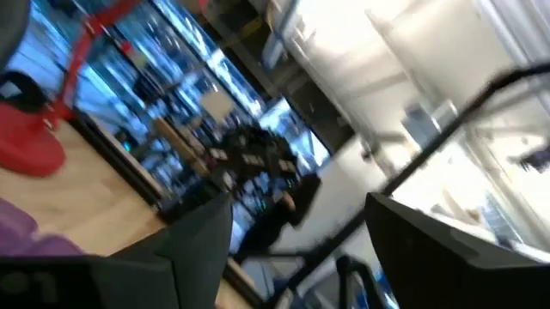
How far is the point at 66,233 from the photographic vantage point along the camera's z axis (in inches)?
15.74

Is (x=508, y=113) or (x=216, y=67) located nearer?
(x=508, y=113)

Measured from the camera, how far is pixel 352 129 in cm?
466.1

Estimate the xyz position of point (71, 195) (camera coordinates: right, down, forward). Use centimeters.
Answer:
(-35.4, 6.6, 47.6)

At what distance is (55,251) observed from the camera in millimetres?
329

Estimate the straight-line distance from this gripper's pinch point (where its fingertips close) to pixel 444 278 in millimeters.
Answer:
54

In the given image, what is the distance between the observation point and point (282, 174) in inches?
22.52

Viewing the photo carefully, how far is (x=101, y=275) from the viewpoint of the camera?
0.122 feet

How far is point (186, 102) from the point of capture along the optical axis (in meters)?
3.961

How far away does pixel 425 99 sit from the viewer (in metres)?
3.265

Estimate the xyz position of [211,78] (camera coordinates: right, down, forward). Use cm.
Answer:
(-95.9, -116.2, 409.8)

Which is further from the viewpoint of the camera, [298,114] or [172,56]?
[298,114]

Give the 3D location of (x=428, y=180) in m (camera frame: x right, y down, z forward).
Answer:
(2.156, 0.333, 3.940)

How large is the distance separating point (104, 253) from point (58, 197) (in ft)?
0.385

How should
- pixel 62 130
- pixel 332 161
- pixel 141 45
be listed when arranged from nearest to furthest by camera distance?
1. pixel 62 130
2. pixel 141 45
3. pixel 332 161

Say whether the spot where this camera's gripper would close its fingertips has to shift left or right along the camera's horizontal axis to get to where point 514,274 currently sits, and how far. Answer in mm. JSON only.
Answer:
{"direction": "right", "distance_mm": 32}

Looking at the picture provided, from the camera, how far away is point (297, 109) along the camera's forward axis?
175.96 inches

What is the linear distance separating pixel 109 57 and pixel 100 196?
3962 mm

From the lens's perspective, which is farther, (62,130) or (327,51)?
(327,51)

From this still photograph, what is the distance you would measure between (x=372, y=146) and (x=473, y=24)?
8.066 ft

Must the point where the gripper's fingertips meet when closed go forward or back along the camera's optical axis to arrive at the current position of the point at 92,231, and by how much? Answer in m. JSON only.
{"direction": "forward", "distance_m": 0.342}

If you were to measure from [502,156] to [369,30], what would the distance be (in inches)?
81.00

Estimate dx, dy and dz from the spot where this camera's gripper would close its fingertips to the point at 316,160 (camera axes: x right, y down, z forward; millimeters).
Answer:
(631, 40, 4395)

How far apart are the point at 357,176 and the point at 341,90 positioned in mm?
1426

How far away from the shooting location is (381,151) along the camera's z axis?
452.6 centimetres

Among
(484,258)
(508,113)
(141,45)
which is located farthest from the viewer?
(141,45)

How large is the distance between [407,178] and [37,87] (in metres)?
0.921
